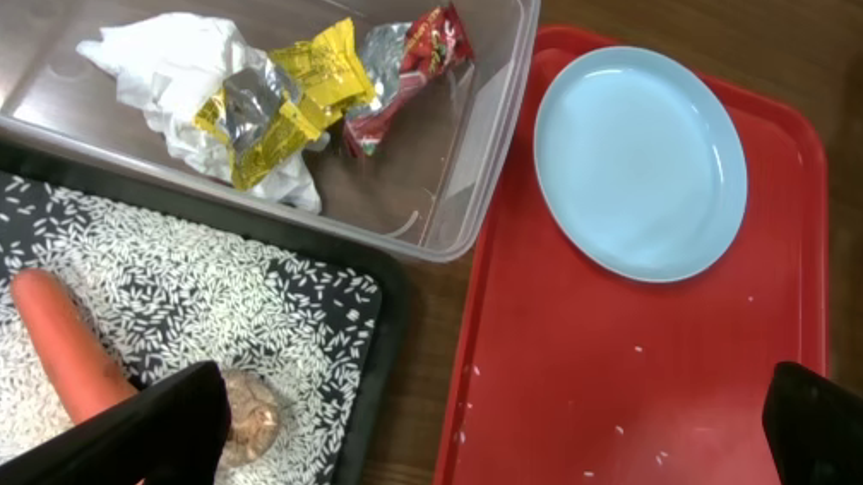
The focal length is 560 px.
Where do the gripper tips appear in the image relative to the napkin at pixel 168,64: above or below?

below

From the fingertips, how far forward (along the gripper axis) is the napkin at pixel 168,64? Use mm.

244 millimeters

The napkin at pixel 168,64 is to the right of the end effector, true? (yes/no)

no

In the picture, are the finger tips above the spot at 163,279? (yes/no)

no

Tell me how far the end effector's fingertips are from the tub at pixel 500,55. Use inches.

11.3 inches

